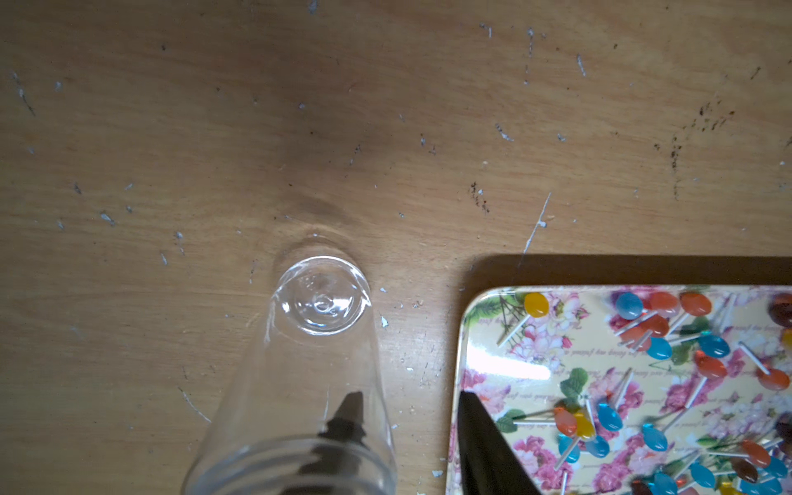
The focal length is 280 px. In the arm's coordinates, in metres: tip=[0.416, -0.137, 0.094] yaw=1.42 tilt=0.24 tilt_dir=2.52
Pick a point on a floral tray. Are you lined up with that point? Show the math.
Floral tray: pixel (567, 341)
Where the gripper would land: (391, 302)
Error right in the image ≈ 0.116 m
Error up in the image ≈ -0.029 m
Image right, in the arm's axes = (cos(yaw), sin(yaw)) = (cos(1.42), sin(1.42)) = (0.150, 0.989)
Image up, in the arm's axes = (-sin(yaw), cos(yaw)) = (-0.989, 0.150)
Move = error right · image right + error up · image up = 0.116 · (0.150, 0.989) + (-0.029) · (-0.989, 0.150) = (0.046, 0.110) m
Target = tip + move = (0.416, -0.137) + (0.046, 0.110) = (0.462, -0.027) m
Distance to move = √(0.046² + 0.110²) = 0.119 m
Lined up (within 0.02 m)? 0.119 ≥ 0.02, so no
